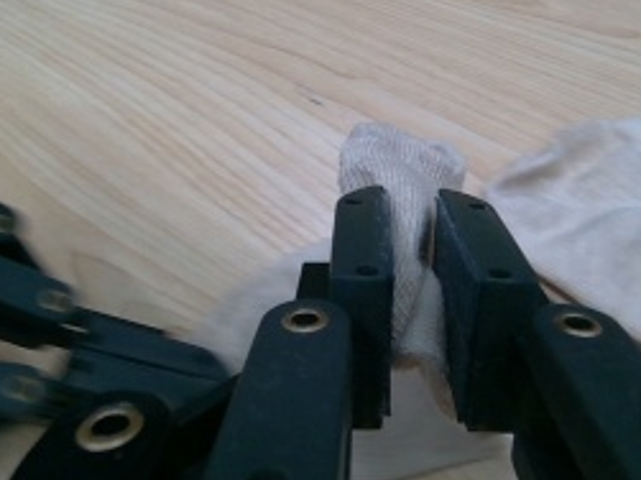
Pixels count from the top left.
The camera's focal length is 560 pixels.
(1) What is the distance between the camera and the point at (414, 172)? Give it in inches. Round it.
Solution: ~5 inches.
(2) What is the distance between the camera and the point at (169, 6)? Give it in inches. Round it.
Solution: ~11 inches.
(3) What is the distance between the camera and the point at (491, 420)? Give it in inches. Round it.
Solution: ~3 inches.
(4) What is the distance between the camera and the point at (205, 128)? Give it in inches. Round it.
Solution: ~9 inches.
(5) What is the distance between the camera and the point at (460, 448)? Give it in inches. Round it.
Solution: ~6 inches.
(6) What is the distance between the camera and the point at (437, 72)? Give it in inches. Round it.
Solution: ~9 inches.
